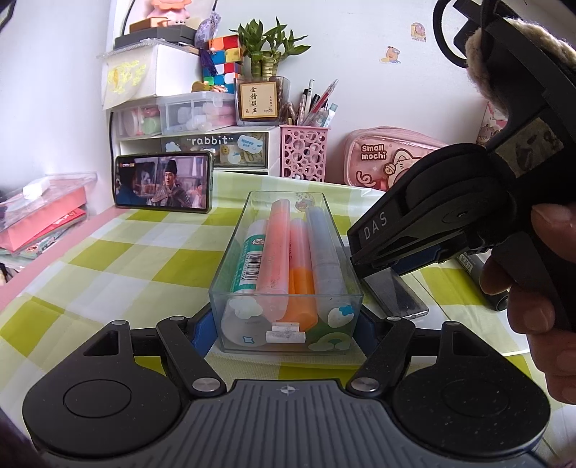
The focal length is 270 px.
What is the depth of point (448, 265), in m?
0.222
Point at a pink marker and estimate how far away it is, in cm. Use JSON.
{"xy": [273, 278], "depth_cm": 13.5}
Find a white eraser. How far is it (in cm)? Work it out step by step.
Position in the image: (273, 337)
Endpoints: (265, 336), (305, 337)
Span in the image = sqrt((305 - 265)**2 + (337 - 336)**2) = 40 px
Actual span ~ 1.9 cm
Distance from the camera = focal length * actual span / span in the image = 270 * 1.9 / 40 = 12.8 cm
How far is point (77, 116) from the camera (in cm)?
41.1
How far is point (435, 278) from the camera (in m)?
0.204
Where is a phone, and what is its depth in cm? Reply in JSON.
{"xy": [161, 181], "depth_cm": 31.1}
